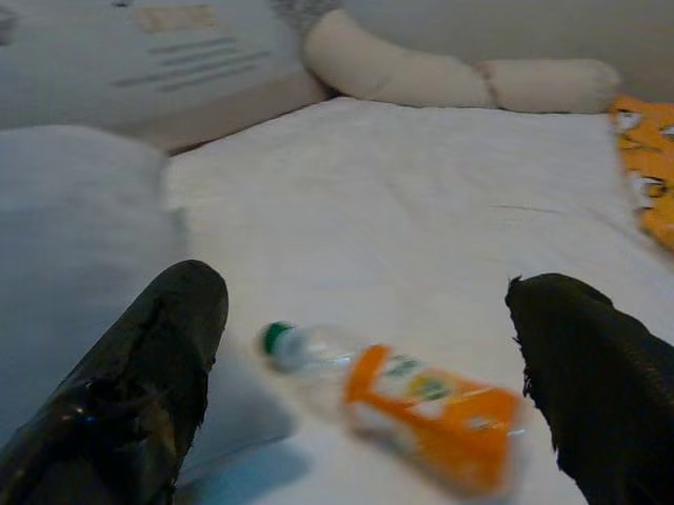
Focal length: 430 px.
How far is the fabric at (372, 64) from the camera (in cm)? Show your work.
Real span ≈ 45.3 cm
Edge pixels: (306, 36), (472, 106)
Apparent span = √((472 − 306)² + (106 − 36)²) = 180 px
Distance from the camera = focal length × real span ÷ apparent span = 430 × 45.3 ÷ 180 = 108.2 cm
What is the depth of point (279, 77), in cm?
96.2
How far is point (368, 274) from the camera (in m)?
0.437
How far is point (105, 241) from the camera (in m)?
0.244
